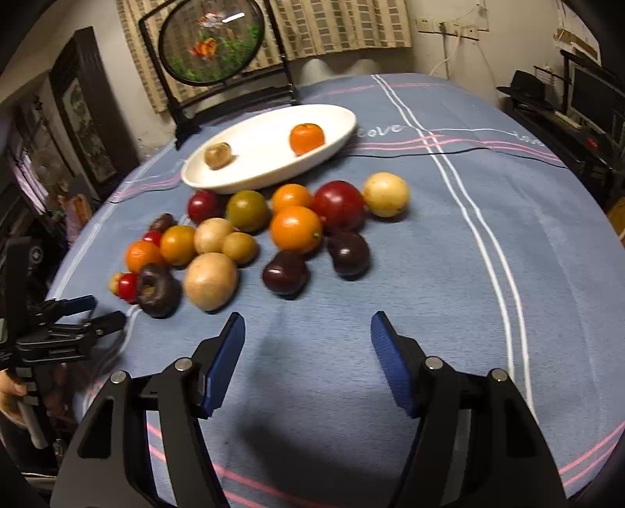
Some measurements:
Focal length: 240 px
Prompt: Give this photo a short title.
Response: Robot Grippers and Assorted Fruit

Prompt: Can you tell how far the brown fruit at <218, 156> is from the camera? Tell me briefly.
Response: Around 31.0 cm.

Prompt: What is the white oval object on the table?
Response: A plate

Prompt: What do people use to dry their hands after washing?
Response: A towel

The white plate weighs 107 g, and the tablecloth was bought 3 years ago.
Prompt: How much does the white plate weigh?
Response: The white plate weighs 107 g.

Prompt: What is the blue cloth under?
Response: The blue cloth is under the plate and the pile of fruit.

